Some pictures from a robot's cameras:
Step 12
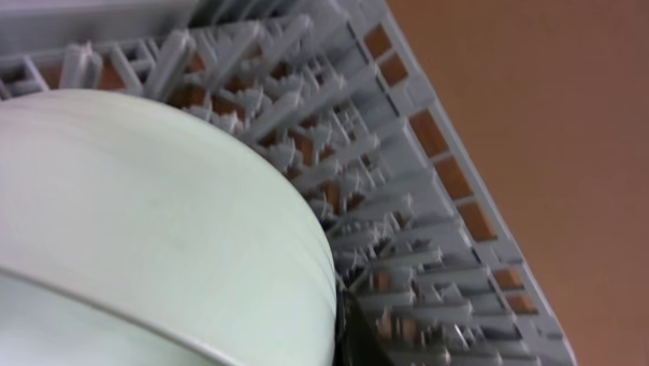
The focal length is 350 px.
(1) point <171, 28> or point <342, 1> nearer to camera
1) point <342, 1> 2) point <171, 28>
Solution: 2
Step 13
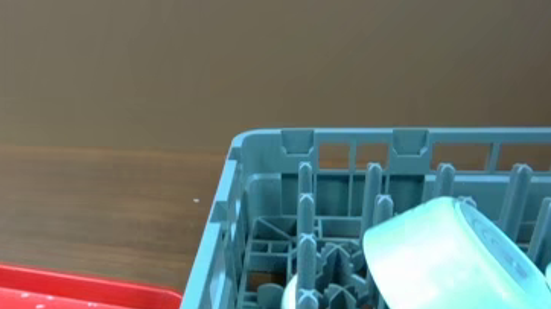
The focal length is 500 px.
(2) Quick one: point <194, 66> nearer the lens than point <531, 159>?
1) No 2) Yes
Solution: 1
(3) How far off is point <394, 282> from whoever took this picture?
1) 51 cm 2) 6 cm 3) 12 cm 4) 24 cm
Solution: 4
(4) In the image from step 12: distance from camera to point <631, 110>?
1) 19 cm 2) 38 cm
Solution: 2
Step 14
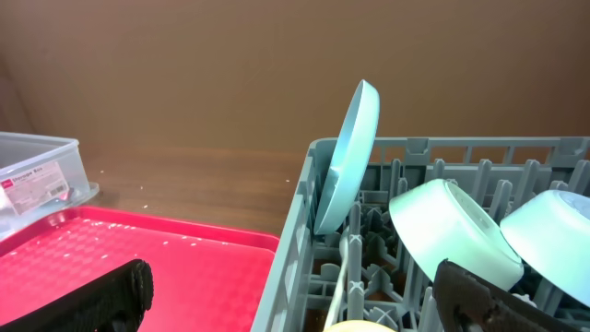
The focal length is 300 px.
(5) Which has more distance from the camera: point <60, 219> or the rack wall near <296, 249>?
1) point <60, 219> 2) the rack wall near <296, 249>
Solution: 1
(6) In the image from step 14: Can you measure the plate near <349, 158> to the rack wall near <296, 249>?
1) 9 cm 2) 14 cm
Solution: 1
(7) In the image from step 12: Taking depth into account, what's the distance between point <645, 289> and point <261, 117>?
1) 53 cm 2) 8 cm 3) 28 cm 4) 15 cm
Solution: 1
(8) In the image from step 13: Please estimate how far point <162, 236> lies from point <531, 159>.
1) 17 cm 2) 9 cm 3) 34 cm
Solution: 3
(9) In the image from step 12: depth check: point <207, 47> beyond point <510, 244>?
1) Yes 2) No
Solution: 2
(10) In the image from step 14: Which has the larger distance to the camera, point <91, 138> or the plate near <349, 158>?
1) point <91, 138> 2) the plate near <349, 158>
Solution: 1
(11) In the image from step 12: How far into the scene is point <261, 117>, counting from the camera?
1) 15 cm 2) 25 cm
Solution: 2
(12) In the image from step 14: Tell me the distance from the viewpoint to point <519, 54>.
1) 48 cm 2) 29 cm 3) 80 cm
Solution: 1
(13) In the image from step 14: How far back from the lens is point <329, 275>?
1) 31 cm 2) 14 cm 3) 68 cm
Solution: 1
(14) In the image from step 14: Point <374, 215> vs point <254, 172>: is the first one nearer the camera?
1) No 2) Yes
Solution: 2
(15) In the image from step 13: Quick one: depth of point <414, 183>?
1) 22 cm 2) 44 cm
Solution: 2
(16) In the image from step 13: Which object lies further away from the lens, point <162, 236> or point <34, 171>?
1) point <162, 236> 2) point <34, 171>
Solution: 2
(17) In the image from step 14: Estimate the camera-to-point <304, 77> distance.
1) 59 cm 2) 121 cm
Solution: 1
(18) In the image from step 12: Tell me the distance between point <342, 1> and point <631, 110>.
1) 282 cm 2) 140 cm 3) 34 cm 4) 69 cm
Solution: 3
